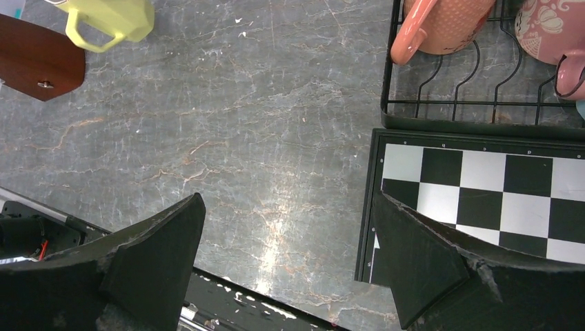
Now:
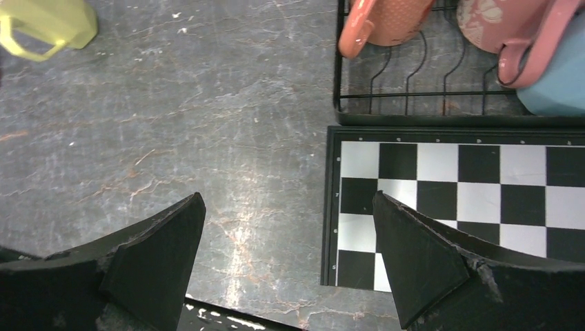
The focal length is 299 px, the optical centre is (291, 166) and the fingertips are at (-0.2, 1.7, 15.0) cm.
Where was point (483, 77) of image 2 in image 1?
[540, 89]
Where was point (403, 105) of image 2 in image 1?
[451, 113]
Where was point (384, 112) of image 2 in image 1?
[431, 118]
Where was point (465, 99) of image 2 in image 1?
[518, 110]
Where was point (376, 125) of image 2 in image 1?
[421, 130]
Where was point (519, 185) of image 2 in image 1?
[572, 200]
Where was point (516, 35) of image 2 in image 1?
[577, 46]
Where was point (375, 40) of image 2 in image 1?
[427, 48]
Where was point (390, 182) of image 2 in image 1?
[432, 186]
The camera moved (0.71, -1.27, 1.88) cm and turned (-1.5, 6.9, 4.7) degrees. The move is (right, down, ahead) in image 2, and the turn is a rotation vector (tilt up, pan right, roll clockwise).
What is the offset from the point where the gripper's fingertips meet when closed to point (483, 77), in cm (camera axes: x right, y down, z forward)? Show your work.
Same point in image 1: (540, 89)
Lens distortion: small
Corrected for the turn = (540, 89) rotated by (1.5, -6.9, -4.7) degrees = (479, 70)
Disparity in y = 70 - 77 = -7 px, too small to triangulate
Estimated depth ~ 28.6 cm
Right of the camera ~ 18.7 cm
Down from the camera ~ -8.6 cm
From the fingertips = (right, down, depth) - fingertips = (18.7, -8.6, 28.6) - (-0.2, 1.7, 15.0) = (18.9, -10.3, 13.6) cm
Would closing now pinch that exact spot? no
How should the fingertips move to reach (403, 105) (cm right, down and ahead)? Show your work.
Same point in image 1: (451, 113)
Lens distortion: small
Corrected for the turn = (451, 113) rotated by (1.5, -6.9, -4.7) degrees = (403, 97)
Disparity in y = 97 - 105 = -8 px, too small to triangulate
Estimated depth ~ 30.4 cm
Right of the camera = (x - centre x) * depth / focal length = (403 - 291) * 30.4 / 299 = 11.4 cm
Down from the camera = (y - centre y) * depth / focal length = (105 - 166) * 30.4 / 299 = -6.2 cm
From the fingertips = (right, down, depth) - fingertips = (11.4, -6.2, 30.4) - (-0.2, 1.7, 15.0) = (11.6, -7.9, 15.4) cm
Would closing now pinch that exact spot? no
